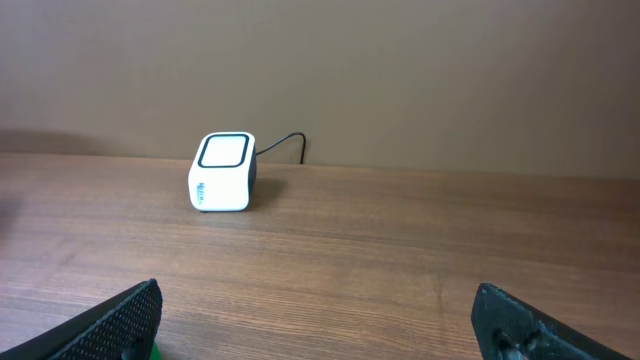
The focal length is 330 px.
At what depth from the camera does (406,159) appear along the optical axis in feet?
2.010

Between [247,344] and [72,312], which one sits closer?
[247,344]

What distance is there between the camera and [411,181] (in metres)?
0.570

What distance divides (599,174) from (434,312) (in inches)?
18.83

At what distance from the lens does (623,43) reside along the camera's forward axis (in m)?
0.474

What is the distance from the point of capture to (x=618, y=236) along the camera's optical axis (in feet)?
1.373

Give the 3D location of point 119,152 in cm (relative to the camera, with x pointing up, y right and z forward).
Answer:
(5.9, -43.6, 71.1)

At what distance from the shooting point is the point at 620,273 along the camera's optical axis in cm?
35.8

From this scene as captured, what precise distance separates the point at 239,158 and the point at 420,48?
1.106 feet

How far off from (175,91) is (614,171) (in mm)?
809

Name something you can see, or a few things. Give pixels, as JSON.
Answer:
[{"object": "dark cable", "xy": [303, 146]}]

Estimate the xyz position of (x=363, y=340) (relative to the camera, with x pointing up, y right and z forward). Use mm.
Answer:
(-145, 42, 291)

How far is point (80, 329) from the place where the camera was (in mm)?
65

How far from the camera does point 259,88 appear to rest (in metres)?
0.593

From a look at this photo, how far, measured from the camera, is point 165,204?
519 mm

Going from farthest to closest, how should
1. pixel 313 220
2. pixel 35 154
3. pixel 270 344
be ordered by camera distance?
pixel 35 154 → pixel 313 220 → pixel 270 344

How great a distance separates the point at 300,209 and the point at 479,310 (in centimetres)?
40.9

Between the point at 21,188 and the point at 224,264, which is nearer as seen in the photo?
the point at 224,264
